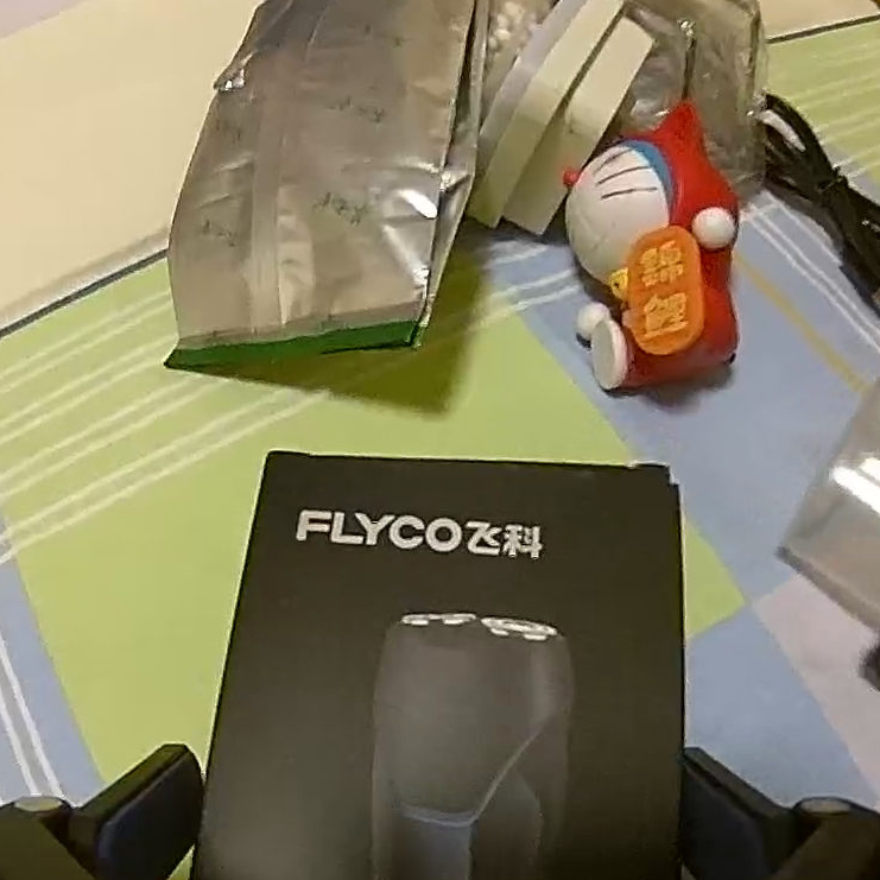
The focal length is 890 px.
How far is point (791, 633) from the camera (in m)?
0.197
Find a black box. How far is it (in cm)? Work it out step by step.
Position in the image: (448, 723)
Edge pixels: (216, 722), (680, 740)
Size in pixels = sqrt((680 - 216)^2 + (740 - 722)^2) = 464 px
Physical size ≈ 7.3 cm
Depth = focal length * physical size / size in pixels = 890 * 7.3 / 464 = 14.0 cm
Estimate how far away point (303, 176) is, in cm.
21.0
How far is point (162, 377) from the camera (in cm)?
23.2
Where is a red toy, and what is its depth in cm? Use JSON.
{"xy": [652, 214], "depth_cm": 20.2}
